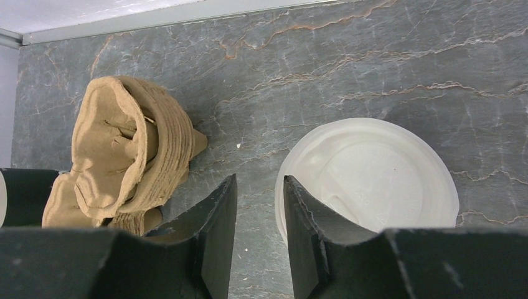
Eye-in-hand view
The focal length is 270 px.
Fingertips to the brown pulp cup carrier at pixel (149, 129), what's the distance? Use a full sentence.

The gap between the jaw tips and the brown pulp cup carrier at pixel (149, 129) is about 105 millimeters.

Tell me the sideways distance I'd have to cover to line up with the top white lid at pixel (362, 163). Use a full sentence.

Seen from the wrist camera, the top white lid at pixel (362, 163) is offset from the fingertips by 56 millimeters right.

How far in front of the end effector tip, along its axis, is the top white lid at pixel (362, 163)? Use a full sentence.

In the pointing direction, the distance still to close between the jaws and the top white lid at pixel (362, 163) is 5 millimeters.

